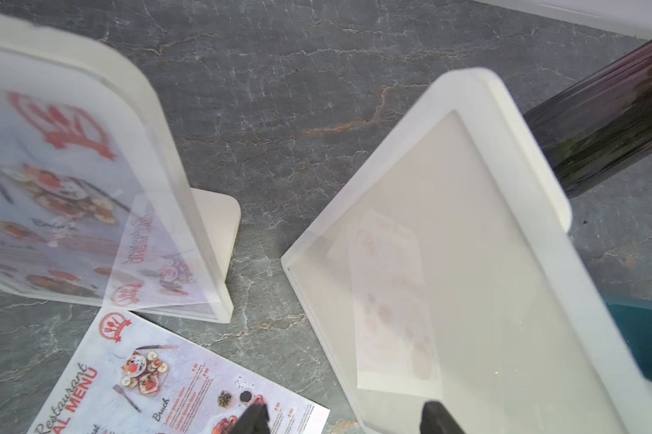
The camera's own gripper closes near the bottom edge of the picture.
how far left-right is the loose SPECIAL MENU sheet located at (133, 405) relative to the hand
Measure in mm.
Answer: The lateral shift required before the jaws line up with the loose SPECIAL MENU sheet located at (133, 405) is 166mm to the left.
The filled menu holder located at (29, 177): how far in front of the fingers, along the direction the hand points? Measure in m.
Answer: To be level with the filled menu holder located at (29, 177), the gripper must still advance 0.039m.
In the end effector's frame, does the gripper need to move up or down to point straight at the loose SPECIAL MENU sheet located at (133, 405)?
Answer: In gripper coordinates, pointing straight at the loose SPECIAL MENU sheet located at (133, 405) requires the gripper to move down.
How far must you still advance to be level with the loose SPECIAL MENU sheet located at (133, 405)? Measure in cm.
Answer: Ignoring sideways offset, the loose SPECIAL MENU sheet located at (133, 405) is ahead of the fingertips along the tool axis by 9.9cm.
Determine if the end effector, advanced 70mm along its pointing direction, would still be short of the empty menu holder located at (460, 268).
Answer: Nope
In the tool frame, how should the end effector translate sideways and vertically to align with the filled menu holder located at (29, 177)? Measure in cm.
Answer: In the tool frame, pointing the fingers straight at the filled menu holder located at (29, 177) calls for a shift of 10.6cm to the left and 6.4cm up.
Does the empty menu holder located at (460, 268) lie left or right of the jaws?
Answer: In this image, the empty menu holder located at (460, 268) sits on the gripper's right.
